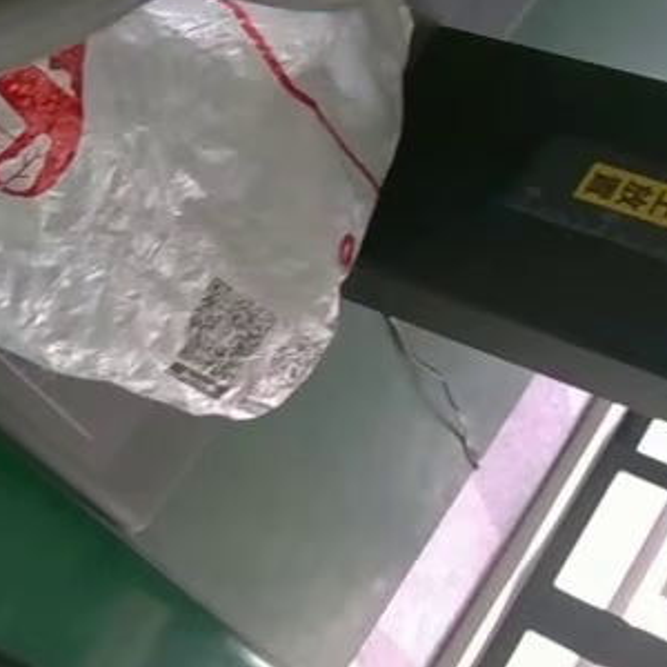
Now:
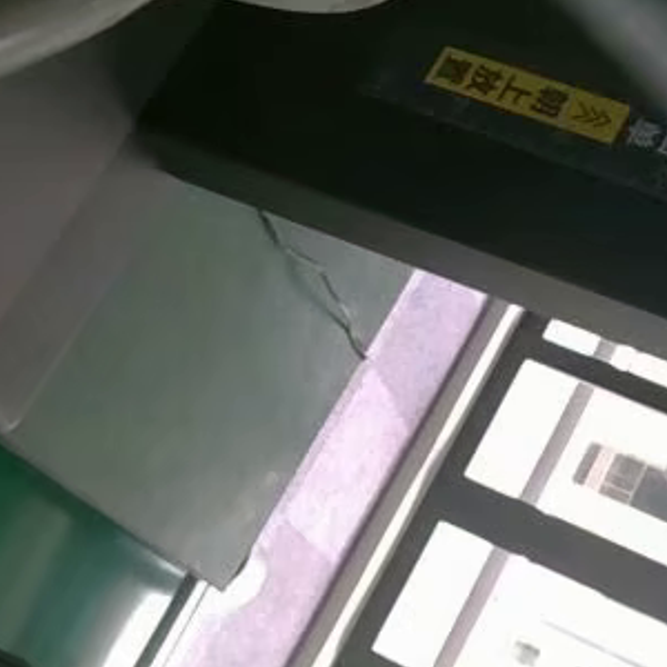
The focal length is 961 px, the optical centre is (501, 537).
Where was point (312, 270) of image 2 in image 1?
[434, 379]
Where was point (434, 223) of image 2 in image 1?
[582, 336]
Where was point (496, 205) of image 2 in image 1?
[647, 320]
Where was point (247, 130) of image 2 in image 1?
[394, 242]
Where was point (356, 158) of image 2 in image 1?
[503, 272]
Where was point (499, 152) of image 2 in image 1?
[649, 267]
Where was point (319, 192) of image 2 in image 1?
[463, 303]
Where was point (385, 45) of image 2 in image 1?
[535, 163]
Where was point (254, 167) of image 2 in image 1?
[399, 279]
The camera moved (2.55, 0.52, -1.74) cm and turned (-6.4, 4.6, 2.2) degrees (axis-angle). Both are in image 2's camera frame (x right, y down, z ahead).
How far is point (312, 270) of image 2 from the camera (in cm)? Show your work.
Match in image 1: (434, 379)
Lens distortion: small
Without the rotation = (434, 379) rotated by (6.4, -4.6, -2.2) degrees = (345, 268)
Disparity in x = 345 - 312 = 33 px
Pixels from centre = 345 - 501 = -156 px
Depth = (focal length · move right - pixels from centre · move ahead) / disparity = (961 · 2.55 - (-156) · (-1.74)) / 33 = (2450.55 - 271.44) / 33 = 2179.11 / 33 = 66.0 cm
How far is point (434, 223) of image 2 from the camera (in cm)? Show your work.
Match in image 1: (582, 336)
Lens distortion: small
Without the rotation = (582, 336) rotated by (6.4, -4.6, -2.2) degrees = (496, 220)
Disparity in x = 496 - 434 = 62 px
Pixels from centre = 496 - 501 = -5 px
Depth = (focal length · move right - pixels from centre · move ahead) / disparity = (961 · 2.55 - (-5) · (-1.74)) / 62 = (2450.55 - 8.7) / 62 = 2441.85 / 62 = 39.4 cm
